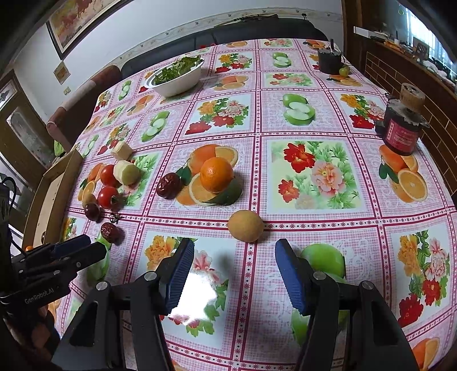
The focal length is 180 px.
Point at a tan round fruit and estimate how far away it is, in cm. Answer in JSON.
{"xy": [246, 225], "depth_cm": 13.3}
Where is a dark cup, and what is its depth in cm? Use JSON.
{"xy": [329, 61], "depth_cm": 26.0}
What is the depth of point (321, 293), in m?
0.062
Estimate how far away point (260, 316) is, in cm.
10.9
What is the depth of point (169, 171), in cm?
21.4
